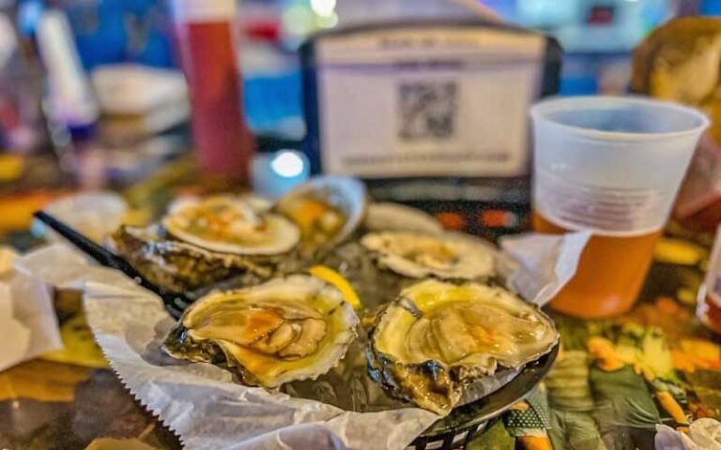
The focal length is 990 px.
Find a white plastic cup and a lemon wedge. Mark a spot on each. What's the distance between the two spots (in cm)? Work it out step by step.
White plastic cup: at (609, 188), depth ≈ 49.3 cm
Lemon wedge: at (337, 283), depth ≈ 49.4 cm
Offset across the image ≈ 14.4 cm
Depth offset = 49.4 − 49.3 = 0.1 cm
Total distance = √(offset across the image² + depth offset²) = √(14.4² + 0.1²) = 14.4 cm
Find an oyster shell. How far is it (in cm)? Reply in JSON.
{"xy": [268, 331], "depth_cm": 44.2}
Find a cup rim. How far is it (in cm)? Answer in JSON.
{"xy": [615, 99], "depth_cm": 53.8}
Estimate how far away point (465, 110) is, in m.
0.623
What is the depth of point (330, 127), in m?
0.629
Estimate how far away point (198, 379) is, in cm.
42.4
